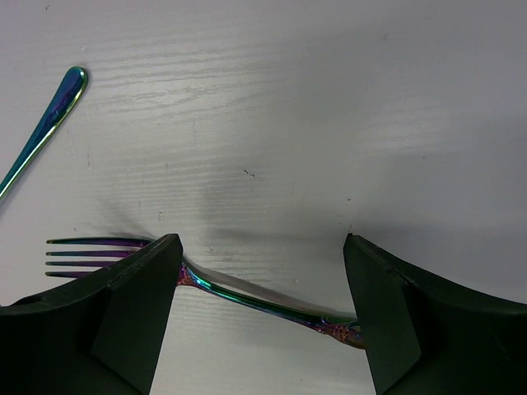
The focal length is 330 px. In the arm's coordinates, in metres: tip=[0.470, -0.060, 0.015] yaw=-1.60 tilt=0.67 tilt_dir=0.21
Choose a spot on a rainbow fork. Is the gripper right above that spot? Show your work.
Rainbow fork: pixel (248, 297)
Spot straight below the gripper: (265, 234)
Error right in the image ≈ -0.009 m
Error up in the image ≈ -0.035 m
Image right, in the arm's axes = (cos(yaw), sin(yaw)) = (cos(-1.60), sin(-1.60)) = (-0.029, -1.000)
Image up, in the arm's axes = (-sin(yaw), cos(yaw)) = (1.000, -0.029)
Move = error right × image right + error up × image up = -0.009 × (-0.029, -1.000) + (-0.035) × (1.000, -0.029) = (-0.035, 0.010) m
New position = tip + move = (0.470, -0.060) + (-0.035, 0.010) = (0.435, -0.050) m
Length of the move = √((-0.035)² + 0.010²) = 0.036 m
Lined up (within 0.02 m)? 0.036 ≥ 0.02, so no
